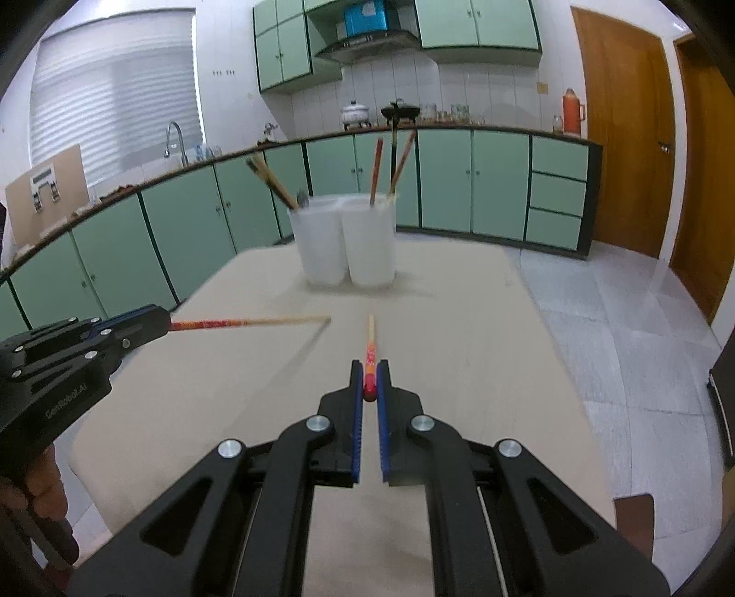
Pixel 325,187 lies at roughly 2090mm from the camera.
From the viewpoint of this photo, pixel 261,258 is 553mm away.
From where the picture was taken, pixel 441,372 is about 265mm away.
In this image, the depth of pixel 362,318 is roughly 351mm.
The distance from the camera to pixel 302,62 comes out to 1599mm.
The distance from the camera to pixel 292,153 is 1884mm.
